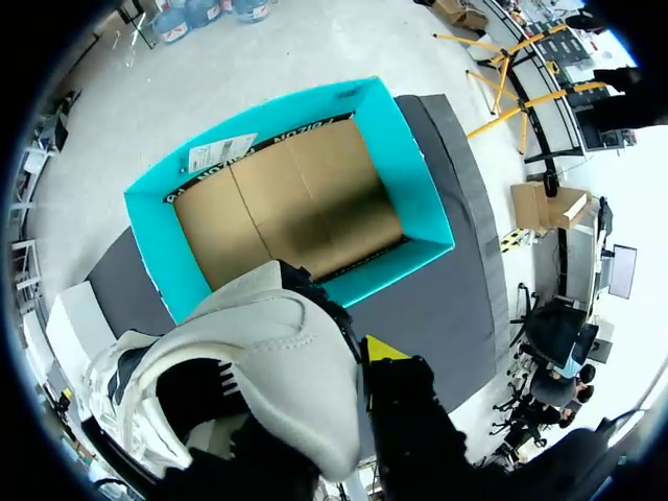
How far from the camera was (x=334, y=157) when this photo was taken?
38.2 cm

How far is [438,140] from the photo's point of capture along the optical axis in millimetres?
436

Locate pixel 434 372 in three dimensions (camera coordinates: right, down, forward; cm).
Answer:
(24.2, 32.8, 52.9)

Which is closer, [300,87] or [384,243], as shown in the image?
[384,243]

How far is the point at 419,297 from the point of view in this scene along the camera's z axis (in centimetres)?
47.4

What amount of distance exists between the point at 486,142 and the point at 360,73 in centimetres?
112.3

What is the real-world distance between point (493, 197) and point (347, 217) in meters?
1.59

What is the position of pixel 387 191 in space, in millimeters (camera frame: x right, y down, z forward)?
(74, -127, 407)

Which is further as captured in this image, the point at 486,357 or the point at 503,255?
the point at 503,255

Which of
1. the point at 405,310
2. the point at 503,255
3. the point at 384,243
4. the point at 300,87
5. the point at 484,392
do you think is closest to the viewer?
the point at 384,243

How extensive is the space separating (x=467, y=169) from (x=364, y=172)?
28.0 centimetres

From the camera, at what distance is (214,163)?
0.29 metres

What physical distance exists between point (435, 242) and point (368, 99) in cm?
25.9

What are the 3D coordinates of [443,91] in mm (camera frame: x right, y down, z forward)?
(728, -1292, 1231)

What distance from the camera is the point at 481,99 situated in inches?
51.89

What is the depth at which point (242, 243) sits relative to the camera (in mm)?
365

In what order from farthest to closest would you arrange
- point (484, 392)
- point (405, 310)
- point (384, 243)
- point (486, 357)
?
1. point (484, 392)
2. point (486, 357)
3. point (405, 310)
4. point (384, 243)

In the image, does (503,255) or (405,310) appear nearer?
(405,310)

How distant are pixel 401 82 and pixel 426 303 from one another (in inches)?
59.42

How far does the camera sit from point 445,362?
53.3 centimetres

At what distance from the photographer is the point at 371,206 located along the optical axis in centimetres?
41.2

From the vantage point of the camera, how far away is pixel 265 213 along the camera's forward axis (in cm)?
36.9

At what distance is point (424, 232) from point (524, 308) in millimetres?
2353
